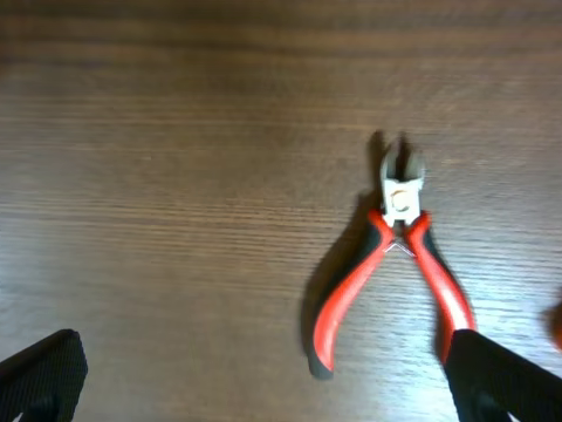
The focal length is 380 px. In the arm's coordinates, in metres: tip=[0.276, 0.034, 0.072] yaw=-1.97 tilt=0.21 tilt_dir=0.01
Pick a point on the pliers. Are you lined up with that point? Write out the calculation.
Pliers: pixel (402, 165)
Spot straight below the gripper: (275, 245)
Error right in the picture ≈ 0.053 m
Error up in the picture ≈ 0.037 m
Picture right, in the arm's axes = (cos(yaw), sin(yaw)) = (cos(-1.97), sin(-1.97)) = (-0.389, -0.921)
Picture up, in the arm's axes = (-sin(yaw), cos(yaw)) = (0.921, -0.389)
Move = error right · picture right + error up · picture up = 0.053 · (-0.389, -0.921) + 0.037 · (0.921, -0.389) = (0.013, -0.063) m
New position = tip + move = (0.276, 0.034) + (0.013, -0.063) = (0.289, -0.029) m
Distance to move = √(0.013² + (-0.063)²) = 0.064 m
Lined up (within 0.02 m)? 0.064 ≥ 0.02, so no
